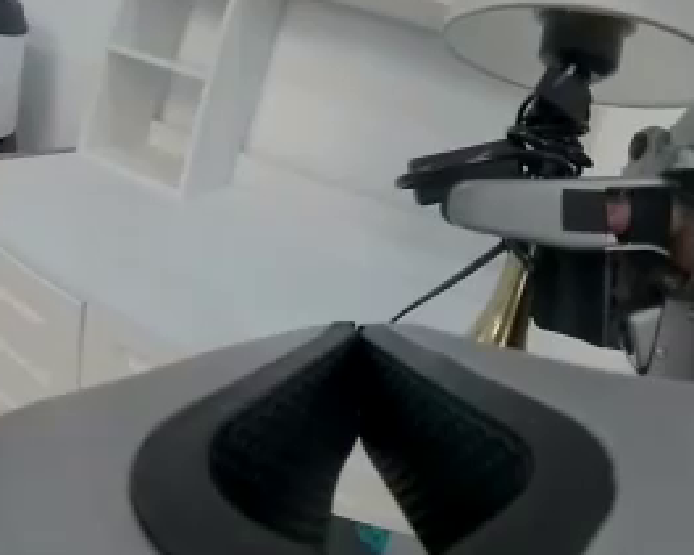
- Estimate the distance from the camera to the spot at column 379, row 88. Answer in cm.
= 83.5
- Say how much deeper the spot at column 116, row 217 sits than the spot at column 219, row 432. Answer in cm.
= 53.7
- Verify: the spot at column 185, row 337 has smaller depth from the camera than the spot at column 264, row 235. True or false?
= True
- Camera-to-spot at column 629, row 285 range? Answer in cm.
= 19.0
